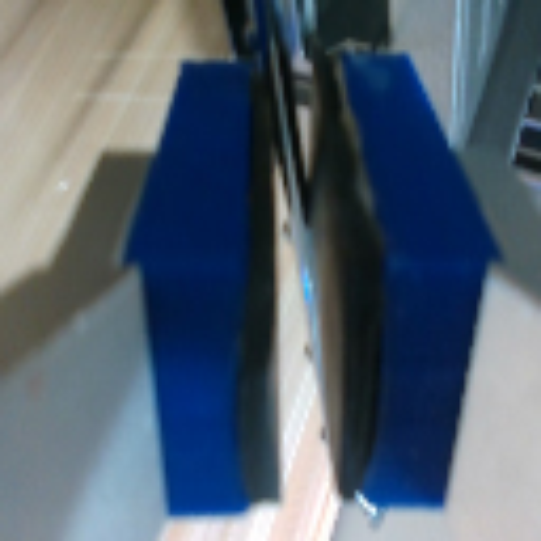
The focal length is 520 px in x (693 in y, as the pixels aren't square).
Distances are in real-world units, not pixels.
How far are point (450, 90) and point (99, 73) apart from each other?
0.128 metres

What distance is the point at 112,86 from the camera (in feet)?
0.588

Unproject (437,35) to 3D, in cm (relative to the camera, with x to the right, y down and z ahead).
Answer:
(6.5, -6.8, 20.5)

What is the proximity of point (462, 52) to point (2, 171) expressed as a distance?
0.544 ft

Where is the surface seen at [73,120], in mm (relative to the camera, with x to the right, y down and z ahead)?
(-64, -36, 170)

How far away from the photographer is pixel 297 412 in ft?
1.280

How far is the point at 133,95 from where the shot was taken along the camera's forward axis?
18.3 cm

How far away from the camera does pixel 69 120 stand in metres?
0.169

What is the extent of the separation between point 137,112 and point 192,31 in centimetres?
3.4

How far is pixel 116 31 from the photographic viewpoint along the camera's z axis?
17.6 centimetres

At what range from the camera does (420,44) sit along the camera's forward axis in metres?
0.208

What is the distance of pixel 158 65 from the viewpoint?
0.623ft

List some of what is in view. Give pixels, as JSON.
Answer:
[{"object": "thin dark bar", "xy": [289, 128]}]

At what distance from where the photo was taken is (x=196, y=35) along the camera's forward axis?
20.4cm
